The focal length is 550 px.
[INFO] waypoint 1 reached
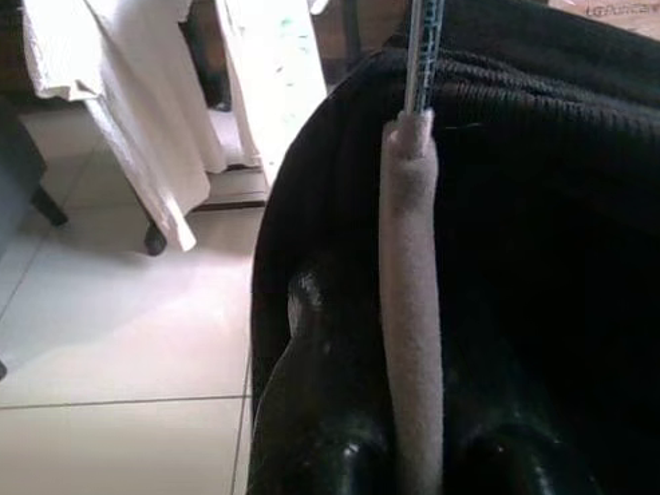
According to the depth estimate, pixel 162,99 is 93.9cm from the camera.
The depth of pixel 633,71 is 9.0cm.
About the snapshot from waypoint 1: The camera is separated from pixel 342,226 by 8.8cm.
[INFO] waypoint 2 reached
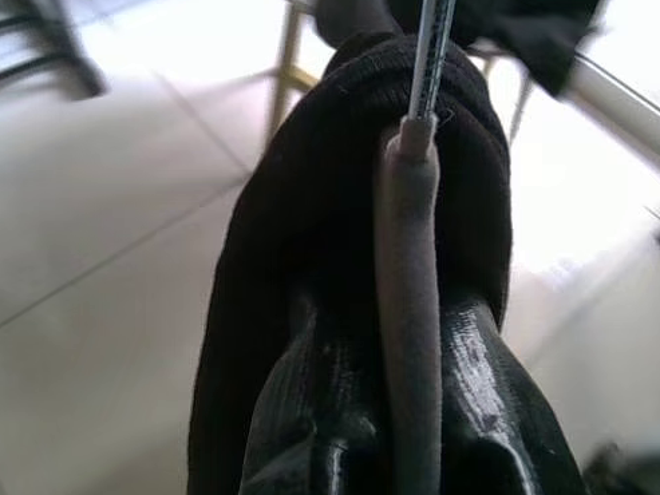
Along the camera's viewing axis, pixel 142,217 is 92.2cm out.
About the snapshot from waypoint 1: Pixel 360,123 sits 8.2cm from the camera.
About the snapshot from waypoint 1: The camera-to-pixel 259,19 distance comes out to 74.7cm.
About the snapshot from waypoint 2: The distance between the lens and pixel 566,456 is 5.8cm.
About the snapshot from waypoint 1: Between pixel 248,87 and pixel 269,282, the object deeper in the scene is pixel 248,87.
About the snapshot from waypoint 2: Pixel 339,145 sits 8.2cm from the camera.
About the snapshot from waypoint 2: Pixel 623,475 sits 40.4cm from the camera.
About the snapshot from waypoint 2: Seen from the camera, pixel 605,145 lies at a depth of 111.0cm.
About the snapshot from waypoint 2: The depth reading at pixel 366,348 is 6.3cm.
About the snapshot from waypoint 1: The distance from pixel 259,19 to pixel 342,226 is 74.1cm.
